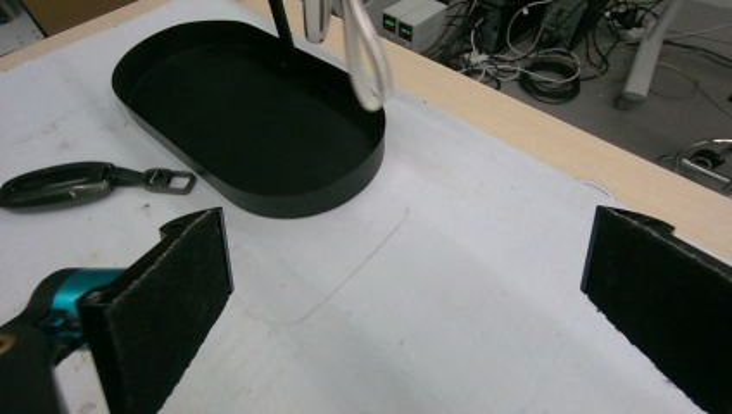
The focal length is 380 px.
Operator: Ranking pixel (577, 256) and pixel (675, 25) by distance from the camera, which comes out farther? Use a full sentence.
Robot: When pixel (577, 256) and pixel (675, 25) are compared by camera distance, the farther is pixel (675, 25).
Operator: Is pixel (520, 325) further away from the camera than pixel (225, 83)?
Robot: nope
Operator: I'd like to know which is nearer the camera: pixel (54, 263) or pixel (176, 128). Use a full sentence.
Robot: Of the two, pixel (54, 263) and pixel (176, 128), the one nearest the camera is pixel (54, 263).
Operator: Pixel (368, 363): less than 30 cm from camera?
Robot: yep
